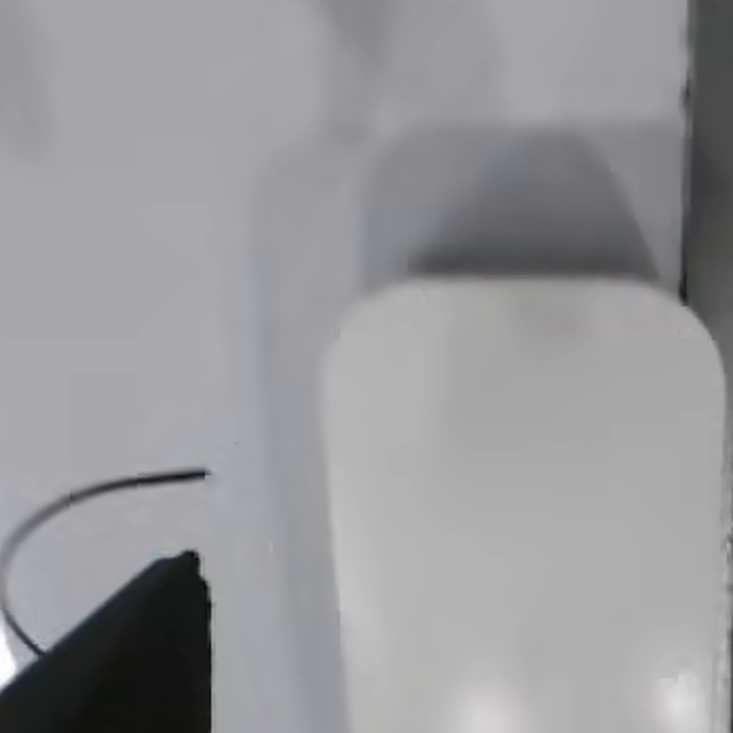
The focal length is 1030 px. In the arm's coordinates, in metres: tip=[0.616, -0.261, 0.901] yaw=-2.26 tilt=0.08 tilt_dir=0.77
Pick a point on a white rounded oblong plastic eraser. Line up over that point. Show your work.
White rounded oblong plastic eraser: at (524, 429)
Spot straight below the gripper: (484, 471)
Gap right in the image ≈ 0.006 m
Gap up in the image ≈ 0.007 m
Image right, in the arm's axes = (cos(yaw), sin(yaw)) = (cos(-2.26), sin(-2.26)) = (-0.636, -0.772)
Image up, in the arm's axes = (-sin(yaw), cos(yaw)) = (0.772, -0.636)
Move = gap right * image right + gap up * image up = 0.006 * (-0.636, -0.772) + 0.007 * (0.772, -0.636) = (0.002, -0.009) m
Goal = tip + move = (0.616, -0.261) + (0.002, -0.009) = (0.618, -0.270) m
Distance to move = sqrt(0.002^2 + (-0.009)^2) = 0.009 m
Already lined up (within 0.02 m)? 0.009 < 0.02, so yes
